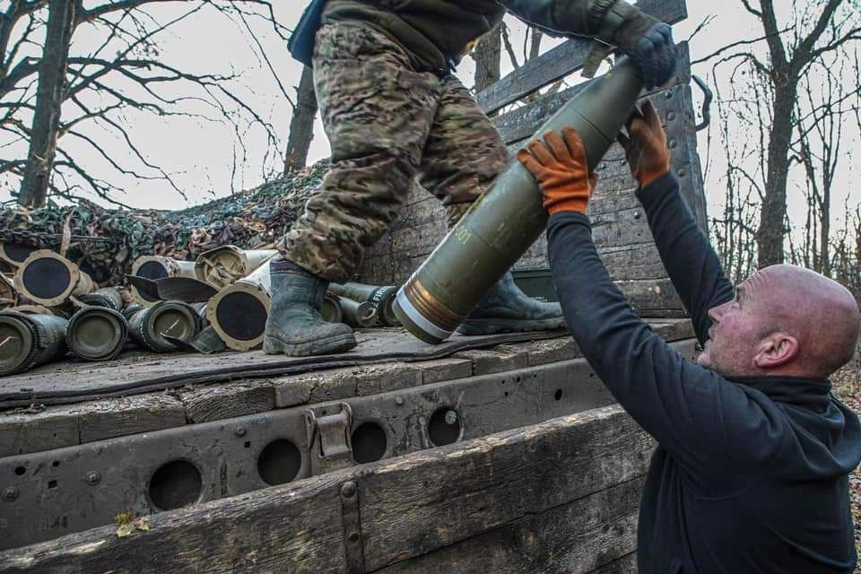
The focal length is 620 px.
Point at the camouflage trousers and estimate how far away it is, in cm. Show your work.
Location: (385, 147)
Opposite edges: (333, 280), (415, 72)
Apparent size = sqrt((415 - 333)^2 + (280 - 72)^2) = 224 px
Real size: about 56.9 cm
Depth = focal length * real size / apparent size = 620 * 56.9 / 224 = 157.5 cm
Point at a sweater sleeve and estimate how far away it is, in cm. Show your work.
Location: (655, 367)
Opposite edges: (547, 229), (748, 465)
Apparent size = sqrt((748 - 547)^2 + (465 - 229)^2) = 310 px
Real size: about 48.7 cm
Depth = focal length * real size / apparent size = 620 * 48.7 / 310 = 97.4 cm
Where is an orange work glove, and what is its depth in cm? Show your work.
Location: (560, 170)
Opposite edges: (545, 133), (577, 211)
Apparent size = sqrt((577 - 545)^2 + (211 - 133)^2) = 84 px
Real size: about 15.6 cm
Depth = focal length * real size / apparent size = 620 * 15.6 / 84 = 115.1 cm
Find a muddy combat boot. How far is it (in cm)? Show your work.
Location: (511, 312)
Opposite edges: (469, 314), (561, 310)
Apparent size = sqrt((561 - 469)^2 + (314 - 310)^2) = 92 px
Real size: about 25.9 cm
Depth = focal length * real size / apparent size = 620 * 25.9 / 92 = 174.5 cm
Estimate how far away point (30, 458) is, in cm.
98.3
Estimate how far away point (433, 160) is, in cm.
174.8
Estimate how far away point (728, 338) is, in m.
1.031
